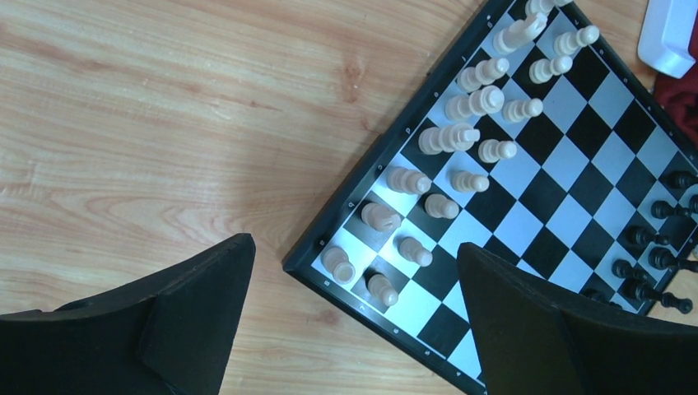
how far ahead of the gripper tips is the board at pixel (580, 184) along its axis
(in cm)
Answer:
10.8cm
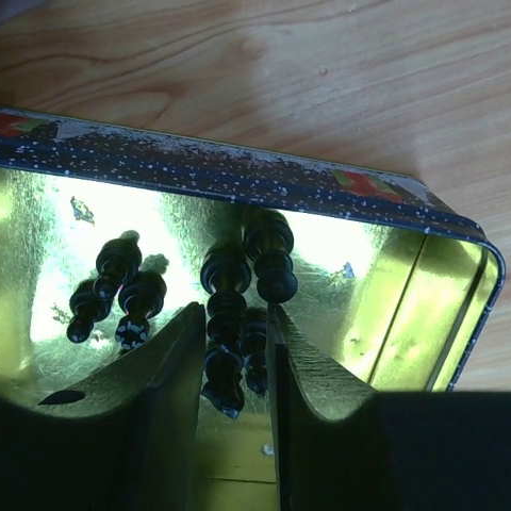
how far ahead of the gripper tips is the gold tin tray at pixel (7, 188) along its axis
(in cm)
Answer:
3.9cm
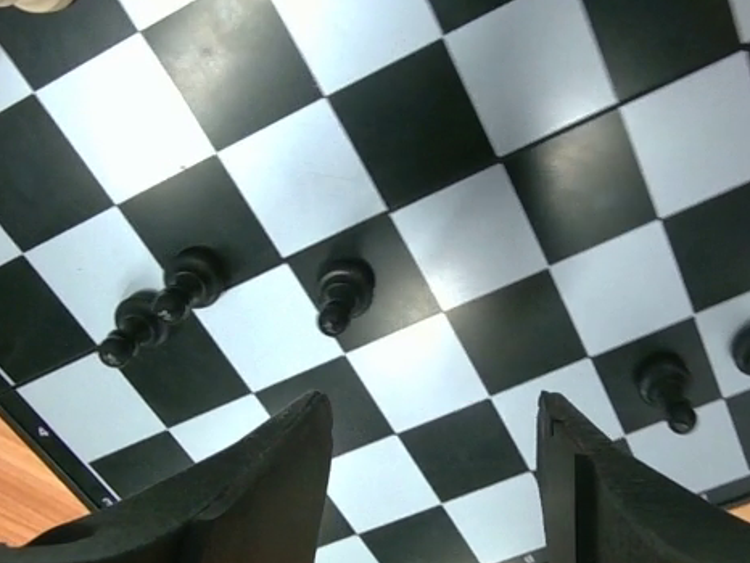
how far ahead of the gripper tips is the board at pixel (615, 131) along its axis
(in cm)
Answer:
6.4cm
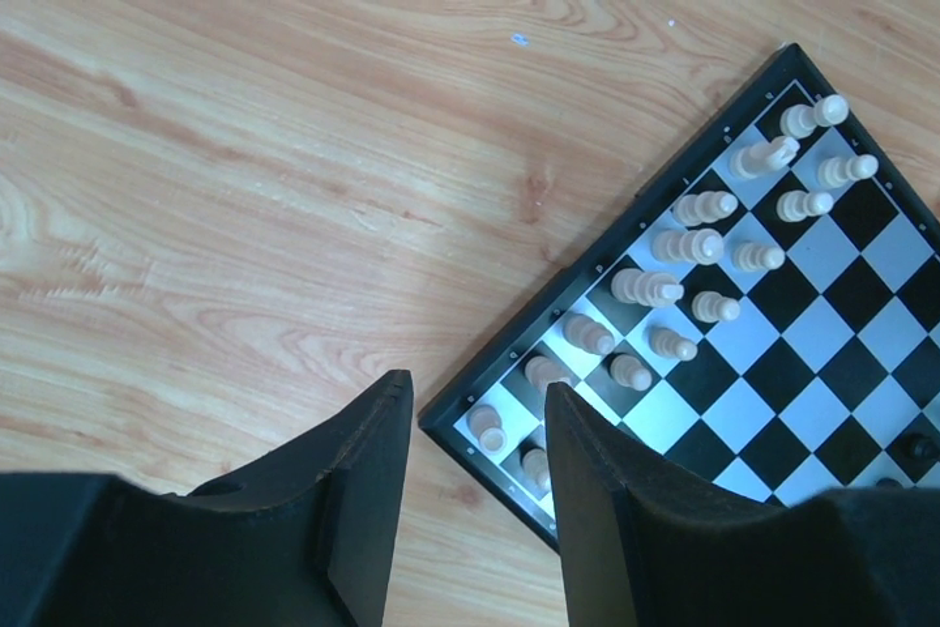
how far ahead of the gripper tips is the board at pixel (874, 325) along its axis
(in cm)
Answer:
12.0cm
